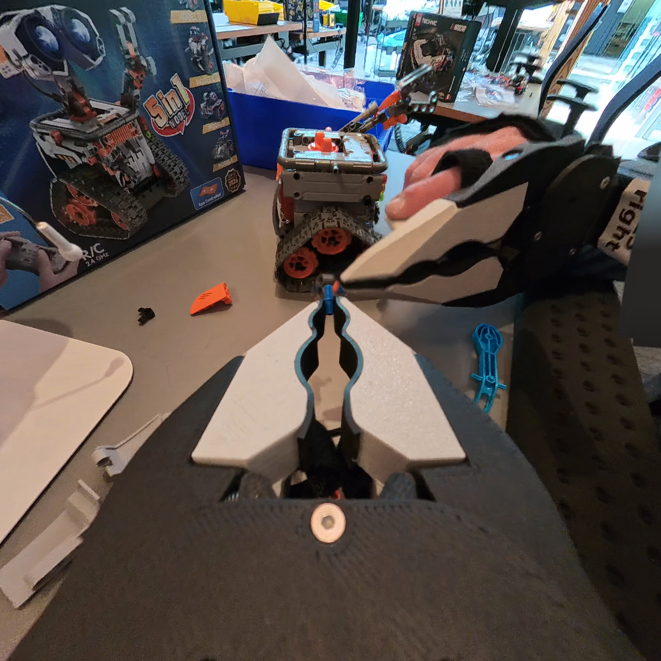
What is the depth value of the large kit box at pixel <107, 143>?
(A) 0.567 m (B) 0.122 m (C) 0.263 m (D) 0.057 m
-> C
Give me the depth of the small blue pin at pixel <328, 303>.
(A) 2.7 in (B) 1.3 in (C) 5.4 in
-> C
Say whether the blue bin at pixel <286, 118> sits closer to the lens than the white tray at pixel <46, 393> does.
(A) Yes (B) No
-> B
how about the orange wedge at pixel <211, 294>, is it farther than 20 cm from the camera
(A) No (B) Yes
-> B
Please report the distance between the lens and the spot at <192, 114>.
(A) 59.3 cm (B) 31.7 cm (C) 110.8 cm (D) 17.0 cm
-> B
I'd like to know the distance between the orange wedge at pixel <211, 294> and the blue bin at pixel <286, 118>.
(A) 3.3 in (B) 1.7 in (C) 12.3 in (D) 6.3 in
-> C
